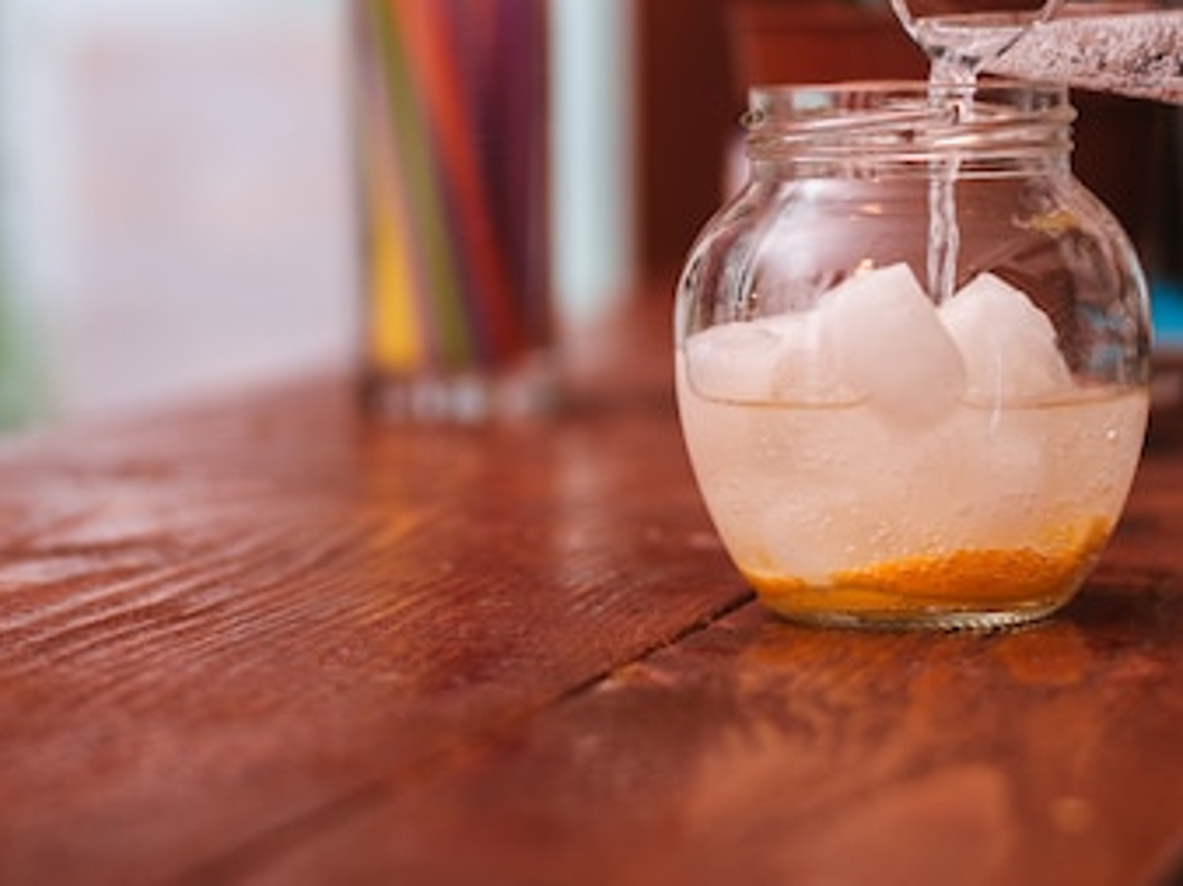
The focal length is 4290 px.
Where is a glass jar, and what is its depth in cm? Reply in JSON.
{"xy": [915, 355], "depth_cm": 73.2}
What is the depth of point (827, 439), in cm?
73.7
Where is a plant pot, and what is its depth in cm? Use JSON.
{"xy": [897, 57], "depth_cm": 96.9}
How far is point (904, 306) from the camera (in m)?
0.735
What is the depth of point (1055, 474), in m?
0.743
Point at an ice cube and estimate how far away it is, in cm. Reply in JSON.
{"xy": [890, 348], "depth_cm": 73.2}
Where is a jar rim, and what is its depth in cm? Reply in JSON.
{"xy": [908, 117], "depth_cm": 75.9}
